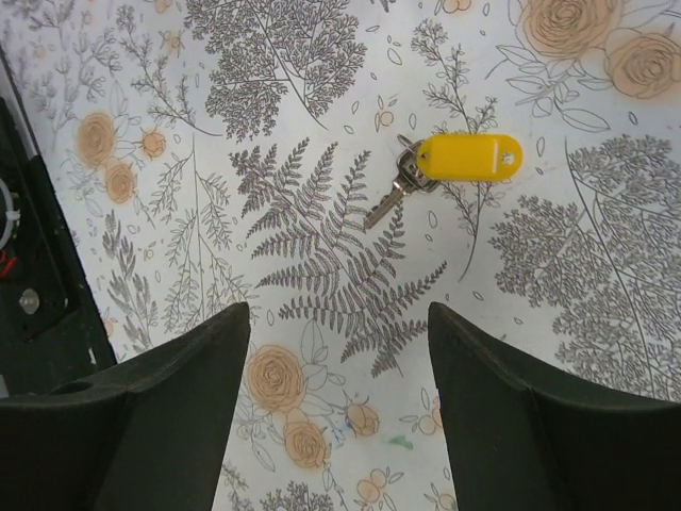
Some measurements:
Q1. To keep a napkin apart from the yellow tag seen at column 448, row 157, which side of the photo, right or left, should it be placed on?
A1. left

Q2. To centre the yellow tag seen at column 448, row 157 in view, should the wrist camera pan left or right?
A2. right

